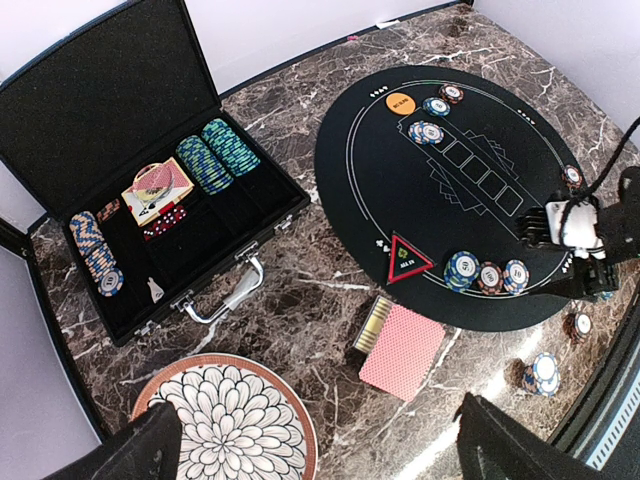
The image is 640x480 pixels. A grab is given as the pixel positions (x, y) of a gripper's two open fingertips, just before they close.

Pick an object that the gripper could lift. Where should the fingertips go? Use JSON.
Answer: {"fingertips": [[572, 308], [580, 349]]}

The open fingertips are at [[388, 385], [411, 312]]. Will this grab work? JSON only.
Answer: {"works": false, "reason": "finger_hits_object"}

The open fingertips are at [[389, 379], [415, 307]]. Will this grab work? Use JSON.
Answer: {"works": false, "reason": "finger_hits_object"}

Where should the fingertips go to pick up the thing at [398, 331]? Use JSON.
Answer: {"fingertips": [[364, 337], [429, 369]]}

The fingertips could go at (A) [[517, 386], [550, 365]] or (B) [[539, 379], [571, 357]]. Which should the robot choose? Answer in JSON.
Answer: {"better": "A", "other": "finger_hits_object"}

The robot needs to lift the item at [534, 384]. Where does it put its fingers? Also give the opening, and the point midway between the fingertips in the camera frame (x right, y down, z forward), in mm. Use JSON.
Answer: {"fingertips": [[526, 344], [536, 409]], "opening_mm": 87, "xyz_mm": [278, 170, 347]}

